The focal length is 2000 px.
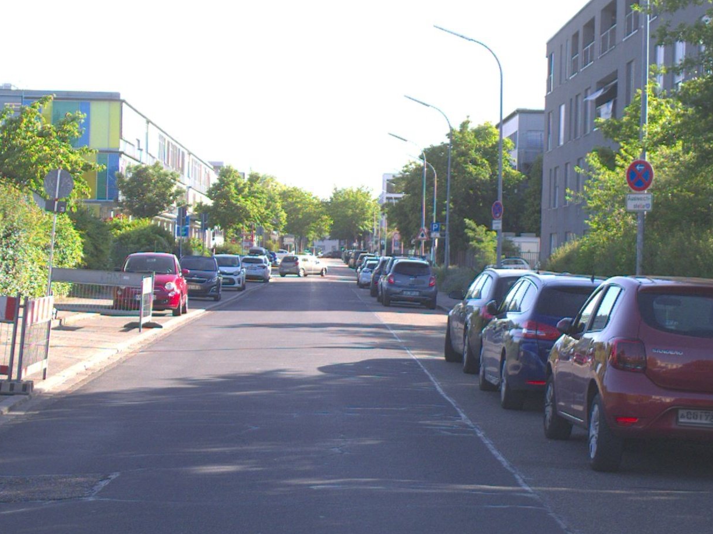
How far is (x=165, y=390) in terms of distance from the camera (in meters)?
22.9

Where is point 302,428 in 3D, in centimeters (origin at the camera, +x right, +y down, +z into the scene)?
(-49, 145, 1803)

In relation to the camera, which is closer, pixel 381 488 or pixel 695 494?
pixel 381 488

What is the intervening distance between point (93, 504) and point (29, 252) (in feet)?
105

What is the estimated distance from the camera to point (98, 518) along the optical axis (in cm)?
1185

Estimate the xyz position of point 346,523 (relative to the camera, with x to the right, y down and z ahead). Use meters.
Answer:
(-0.06, 1.48, 11.63)

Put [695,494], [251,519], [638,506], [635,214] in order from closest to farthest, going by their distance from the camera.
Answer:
[251,519] → [638,506] → [695,494] → [635,214]

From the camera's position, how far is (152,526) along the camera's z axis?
37.8 feet

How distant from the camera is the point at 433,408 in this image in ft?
68.8

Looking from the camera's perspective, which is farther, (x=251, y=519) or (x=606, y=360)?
(x=606, y=360)

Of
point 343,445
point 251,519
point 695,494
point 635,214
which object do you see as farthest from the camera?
point 635,214

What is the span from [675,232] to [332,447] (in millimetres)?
23821

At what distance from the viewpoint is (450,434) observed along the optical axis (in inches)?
705

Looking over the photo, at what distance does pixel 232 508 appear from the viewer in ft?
40.2

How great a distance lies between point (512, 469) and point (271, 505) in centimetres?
323

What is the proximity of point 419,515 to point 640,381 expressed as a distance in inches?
132

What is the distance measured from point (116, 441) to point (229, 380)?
8005 mm

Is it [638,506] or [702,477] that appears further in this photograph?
[702,477]

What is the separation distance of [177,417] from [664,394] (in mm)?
5741

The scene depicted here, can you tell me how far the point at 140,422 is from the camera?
18755 millimetres

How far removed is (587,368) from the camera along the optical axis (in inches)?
657

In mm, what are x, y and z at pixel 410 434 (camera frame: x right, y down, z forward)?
(480, 1475, 17691)

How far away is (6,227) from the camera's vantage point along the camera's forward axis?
42.0m
